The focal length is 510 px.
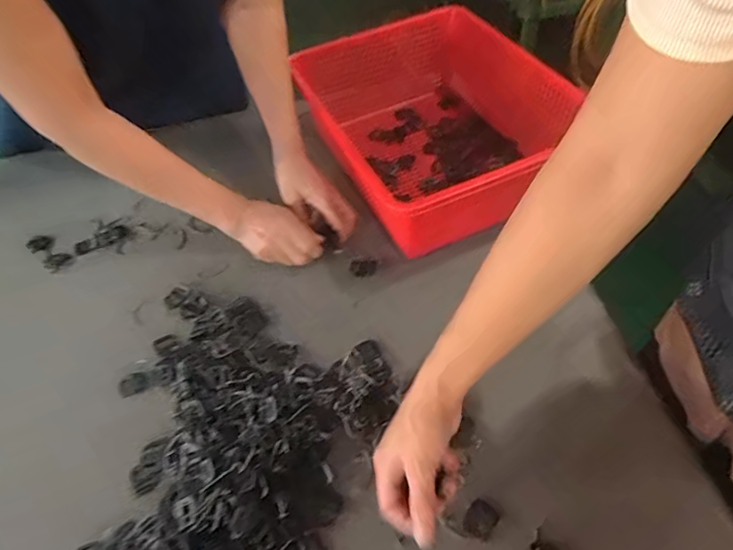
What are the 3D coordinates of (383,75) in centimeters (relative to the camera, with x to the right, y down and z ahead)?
(2.7, -32.5, 81.8)

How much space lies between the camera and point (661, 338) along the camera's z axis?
0.556 m

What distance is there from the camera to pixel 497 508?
1.529 ft

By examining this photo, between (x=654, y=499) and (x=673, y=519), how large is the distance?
0.020 meters

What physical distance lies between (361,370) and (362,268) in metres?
0.145

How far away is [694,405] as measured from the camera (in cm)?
49.5

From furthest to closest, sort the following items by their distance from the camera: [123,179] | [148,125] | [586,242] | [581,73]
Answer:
[581,73] → [148,125] → [123,179] → [586,242]

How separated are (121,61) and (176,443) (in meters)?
0.455

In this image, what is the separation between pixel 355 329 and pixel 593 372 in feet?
0.860

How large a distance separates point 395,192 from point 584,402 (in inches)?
14.65

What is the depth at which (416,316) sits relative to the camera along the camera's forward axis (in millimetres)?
601

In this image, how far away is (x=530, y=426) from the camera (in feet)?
1.667

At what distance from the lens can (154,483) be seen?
1.637ft

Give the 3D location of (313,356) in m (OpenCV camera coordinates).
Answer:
(-0.061, 0.093, 0.578)

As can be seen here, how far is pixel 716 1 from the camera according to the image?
225mm

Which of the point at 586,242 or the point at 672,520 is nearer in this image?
the point at 586,242

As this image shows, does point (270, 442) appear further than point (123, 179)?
No

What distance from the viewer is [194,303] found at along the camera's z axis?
0.630 metres

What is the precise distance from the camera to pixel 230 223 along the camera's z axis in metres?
0.671

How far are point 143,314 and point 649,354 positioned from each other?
0.609 m

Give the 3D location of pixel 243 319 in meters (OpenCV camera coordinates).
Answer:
(-0.150, 0.054, 0.615)

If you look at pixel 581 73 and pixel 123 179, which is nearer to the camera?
pixel 123 179

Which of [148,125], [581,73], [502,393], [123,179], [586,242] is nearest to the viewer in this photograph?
[586,242]
